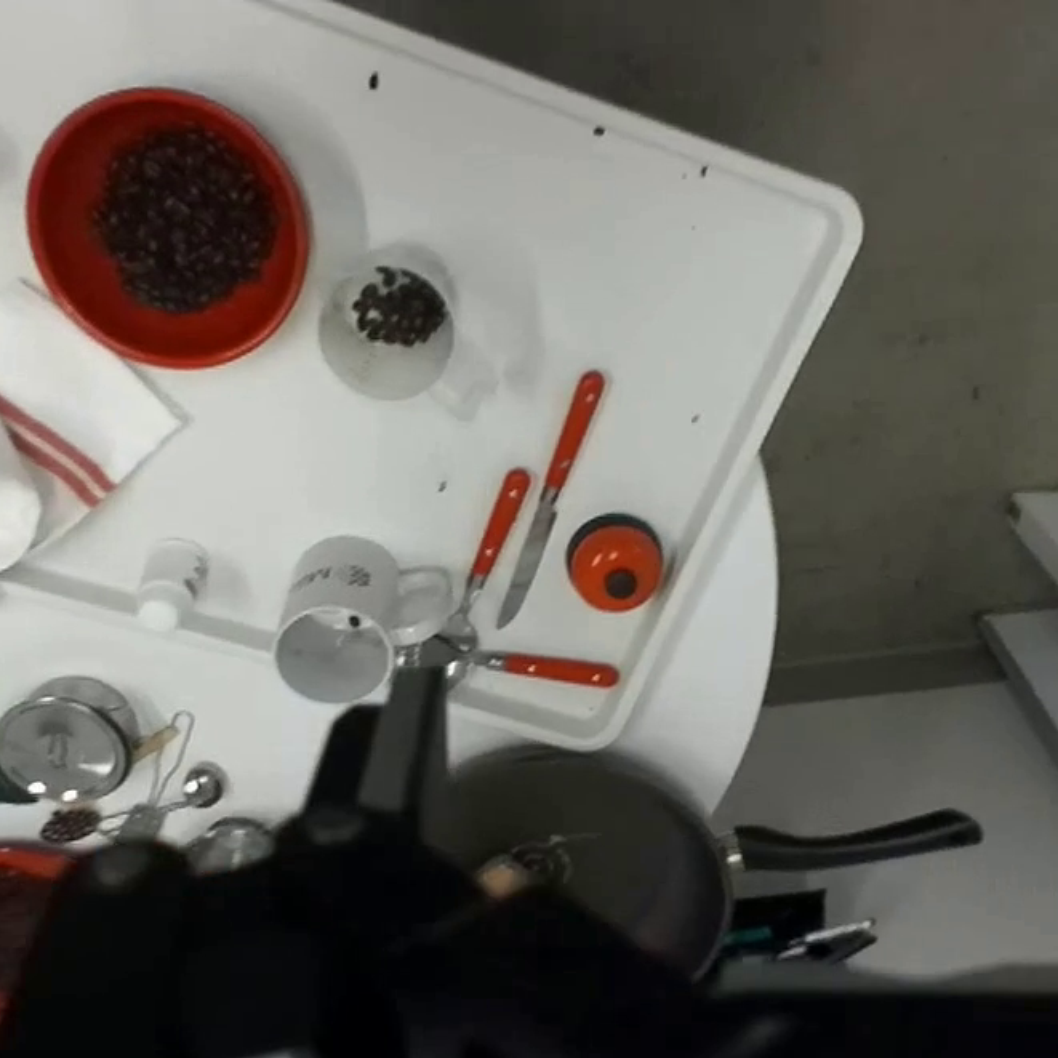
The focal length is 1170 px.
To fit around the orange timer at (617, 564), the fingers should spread 7 cm.
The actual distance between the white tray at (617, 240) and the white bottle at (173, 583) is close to 38 cm.
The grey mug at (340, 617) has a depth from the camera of 81 cm.
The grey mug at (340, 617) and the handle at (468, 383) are 18 cm apart.
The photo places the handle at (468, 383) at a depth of 79 cm.
